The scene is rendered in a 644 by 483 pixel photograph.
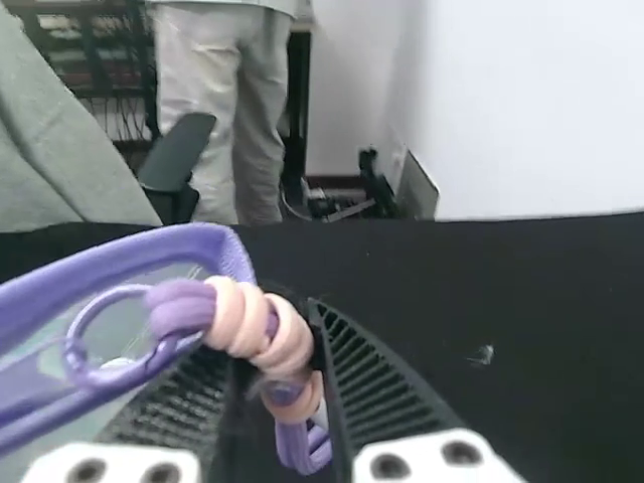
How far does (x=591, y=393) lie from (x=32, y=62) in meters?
0.526

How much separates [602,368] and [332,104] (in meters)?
1.537

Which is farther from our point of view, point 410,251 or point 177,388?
point 410,251

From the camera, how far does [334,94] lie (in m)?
1.698

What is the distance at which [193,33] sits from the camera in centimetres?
84.9

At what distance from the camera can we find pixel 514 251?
39.8cm

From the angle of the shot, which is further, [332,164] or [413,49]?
[332,164]

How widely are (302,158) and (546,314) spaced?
61.61 inches

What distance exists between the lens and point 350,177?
6.222 ft

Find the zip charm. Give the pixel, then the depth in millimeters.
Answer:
(252, 328), 107 millimeters

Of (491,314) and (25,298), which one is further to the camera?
(491,314)

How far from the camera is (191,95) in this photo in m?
0.907

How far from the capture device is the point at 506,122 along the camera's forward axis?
85.6cm

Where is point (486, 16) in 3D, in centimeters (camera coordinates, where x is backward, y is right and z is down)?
(-91.2, 34.0, -43.9)

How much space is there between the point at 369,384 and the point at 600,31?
28.06 inches

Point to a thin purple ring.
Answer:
(101,342)

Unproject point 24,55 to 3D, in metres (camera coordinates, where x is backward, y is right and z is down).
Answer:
(-0.417, -0.267, -0.166)

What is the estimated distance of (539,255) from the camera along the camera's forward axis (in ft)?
1.292

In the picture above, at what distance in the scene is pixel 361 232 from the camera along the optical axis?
1.373ft
